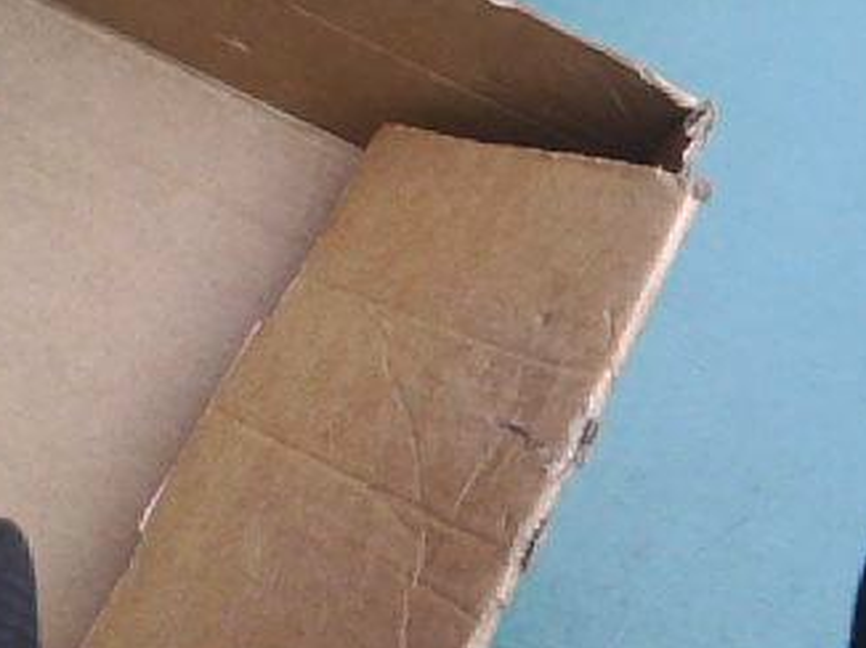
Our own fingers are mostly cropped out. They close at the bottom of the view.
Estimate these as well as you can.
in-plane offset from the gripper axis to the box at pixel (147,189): 8 centimeters to the left, 3 centimeters down
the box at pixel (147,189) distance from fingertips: 24 centimeters
